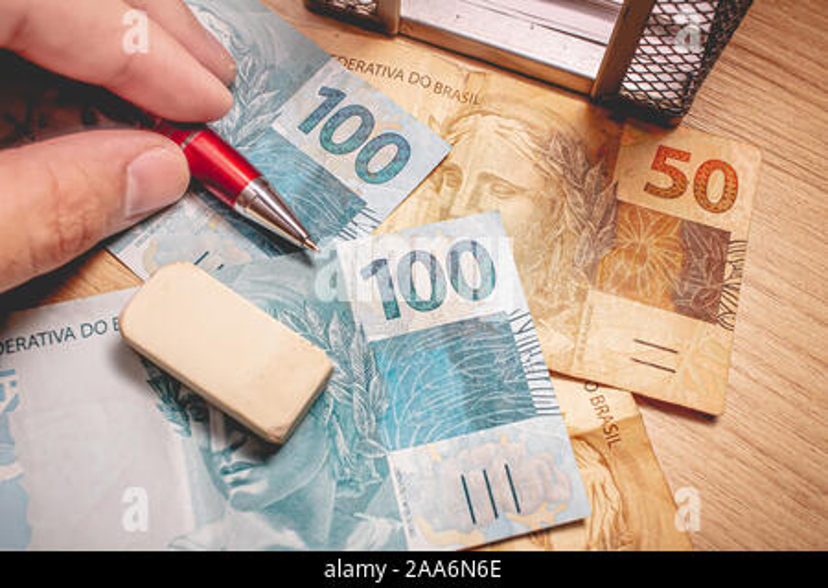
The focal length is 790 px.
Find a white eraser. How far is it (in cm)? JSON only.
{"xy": [225, 350], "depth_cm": 16.4}
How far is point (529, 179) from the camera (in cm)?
18.5
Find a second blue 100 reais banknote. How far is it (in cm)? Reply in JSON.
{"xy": [414, 397], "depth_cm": 17.3}
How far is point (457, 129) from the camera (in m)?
0.19
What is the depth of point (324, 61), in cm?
19.0
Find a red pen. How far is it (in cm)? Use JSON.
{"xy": [234, 180], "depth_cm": 17.5}
